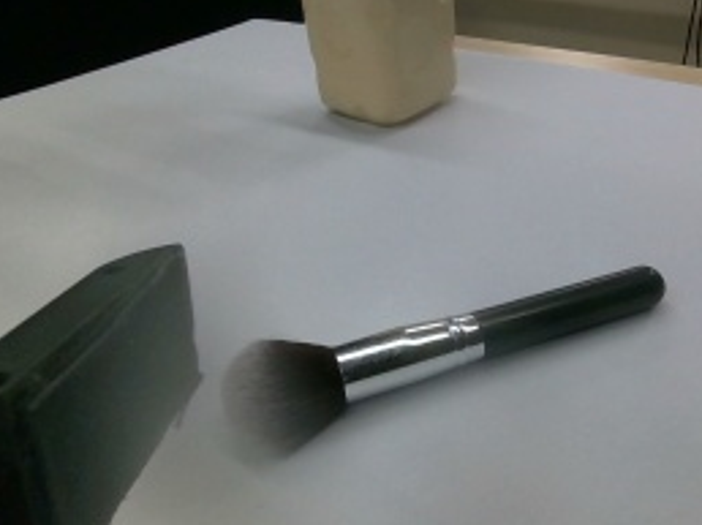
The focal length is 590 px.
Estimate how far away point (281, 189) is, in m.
0.34
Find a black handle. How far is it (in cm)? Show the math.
Position in the image: (556, 314)
Opposite edges: (565, 286), (577, 330)
Apparent size = sqrt((577 - 565)**2 + (330 - 286)**2) = 46 px
Real size ~ 1.7 cm
Depth = focal length * real size / apparent size = 590 * 1.7 / 46 = 21.8 cm
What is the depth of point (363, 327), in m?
0.23
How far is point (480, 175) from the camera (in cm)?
33.2
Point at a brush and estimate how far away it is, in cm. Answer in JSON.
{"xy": [292, 382], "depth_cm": 18.4}
